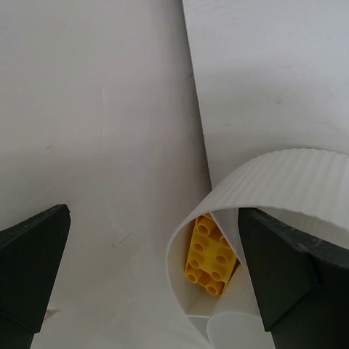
What's the depth to the yellow lego at <211, 254> (centimetres)? Number only. Answer: 19.1
Answer this for the image: point <153, 108> closer to the camera than the container at <306, 182>? Answer: No.
Can you tell how far point <83, 111> is from the camera (centimetres)? Number only. Answer: 15.0
In this picture, how far from the camera is point <111, 269> (centimetres)? Number only. Answer: 17.8
Can you tell how far point <182, 289> is from the camera (centimetres)? Number only. Answer: 19.9
